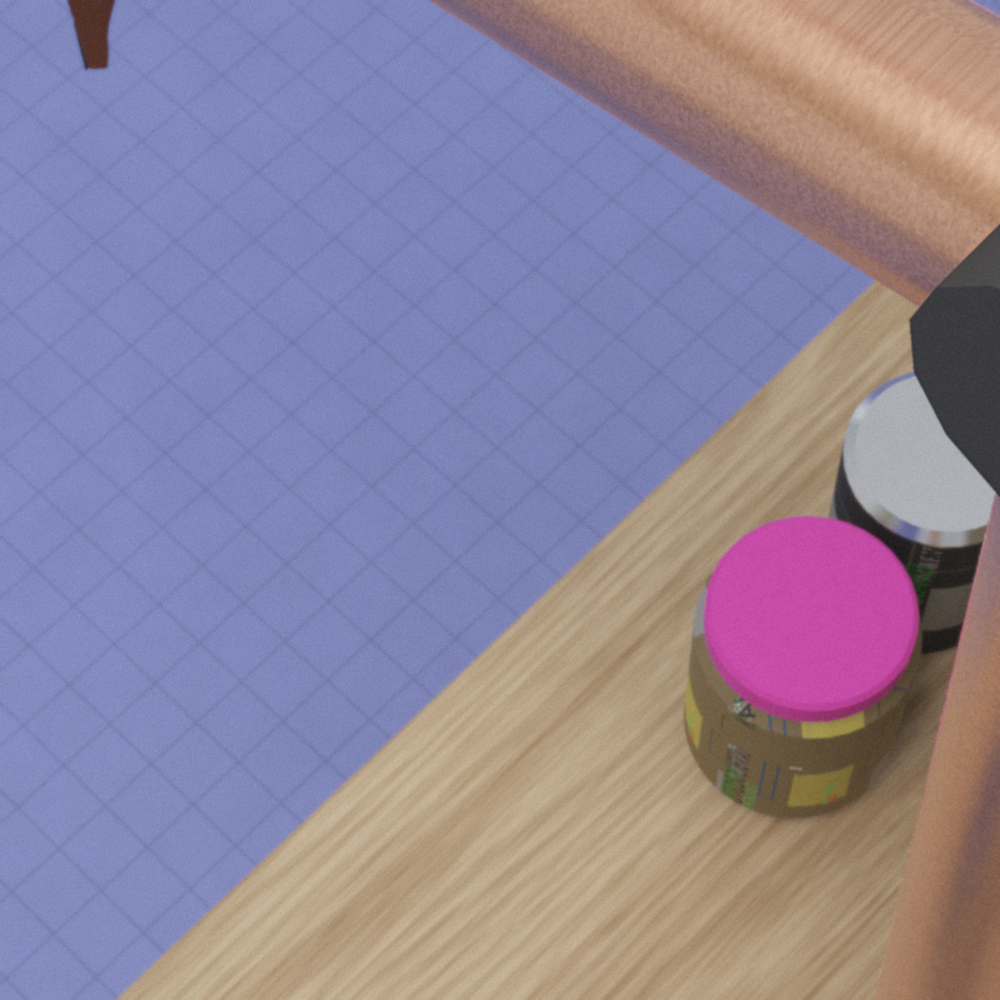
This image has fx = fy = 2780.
Operator: I'd like the distance from the camera to the jar located at (800, 666). Tell me briefly.
Robot: 991 millimetres or so.
Operator: Please give distance of the jar located at (800, 666) from pixel (853, 731). Tell me briefly.
Robot: Approximately 33 millimetres.
Operator: How far are pixel (925, 199) and pixel (817, 529) from each other? Tell me briefly.
Robot: 542 millimetres or so.
Operator: Estimate the camera's range to pixel (893, 493). Tell me briefly.
Robot: Looks like 1021 millimetres.
Operator: Tell me the distance between pixel (771, 162) and pixel (893, 493). Tell me briefly.
Robot: Roughly 535 millimetres in a straight line.
Operator: Would pixel (753, 111) be more than 240 millimetres from the camera in this shot? (Y/N)
Robot: Y
Operator: Can you tell how far pixel (853, 731) is from the camera? Answer in a sentence.
Robot: Its depth is about 1001 millimetres.
Operator: How far is pixel (176, 911) to pixel (753, 111)? Answer in a sentence.
Robot: The distance is about 1397 millimetres.
